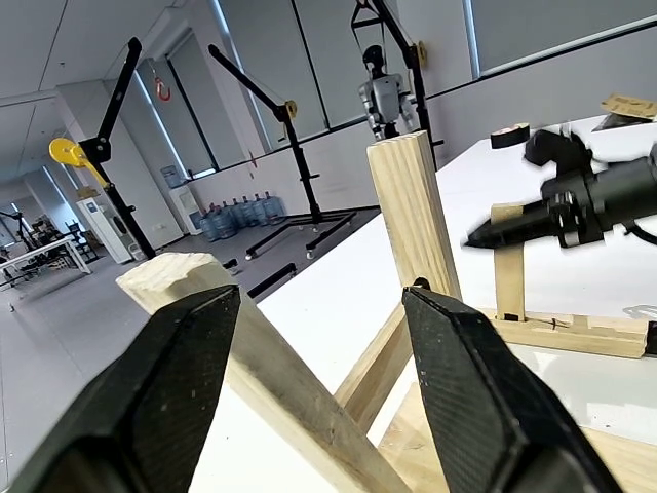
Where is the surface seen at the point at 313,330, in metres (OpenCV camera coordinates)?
(-0.022, 0.091, 0.463)

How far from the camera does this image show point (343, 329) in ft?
1.453

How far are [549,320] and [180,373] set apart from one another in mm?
346

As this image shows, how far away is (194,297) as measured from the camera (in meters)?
0.080

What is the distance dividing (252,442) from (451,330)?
0.316m

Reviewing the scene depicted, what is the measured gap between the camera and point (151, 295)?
0.087 meters

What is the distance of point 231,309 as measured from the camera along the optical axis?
88 millimetres

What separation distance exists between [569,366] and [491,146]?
3.437 ft

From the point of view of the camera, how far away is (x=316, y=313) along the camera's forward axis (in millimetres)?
499

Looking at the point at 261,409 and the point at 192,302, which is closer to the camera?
the point at 192,302

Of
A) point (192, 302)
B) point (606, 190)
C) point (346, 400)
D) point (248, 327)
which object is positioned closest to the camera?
point (192, 302)

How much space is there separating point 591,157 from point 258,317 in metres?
0.280

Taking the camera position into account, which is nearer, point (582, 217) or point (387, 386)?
point (387, 386)

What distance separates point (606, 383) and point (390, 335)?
21.5 centimetres

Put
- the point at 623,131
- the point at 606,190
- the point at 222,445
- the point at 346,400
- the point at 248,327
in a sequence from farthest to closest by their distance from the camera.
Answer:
the point at 623,131, the point at 222,445, the point at 606,190, the point at 346,400, the point at 248,327

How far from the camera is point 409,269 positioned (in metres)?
0.220

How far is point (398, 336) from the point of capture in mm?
192

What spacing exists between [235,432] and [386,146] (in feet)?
1.052

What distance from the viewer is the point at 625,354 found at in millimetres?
270

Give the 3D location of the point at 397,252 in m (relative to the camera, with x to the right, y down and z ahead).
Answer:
(0.049, -0.012, 0.221)

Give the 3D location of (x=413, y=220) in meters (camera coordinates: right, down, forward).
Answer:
(0.056, -0.032, 0.205)

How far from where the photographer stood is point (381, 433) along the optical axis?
0.285 metres

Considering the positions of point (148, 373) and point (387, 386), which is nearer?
point (148, 373)
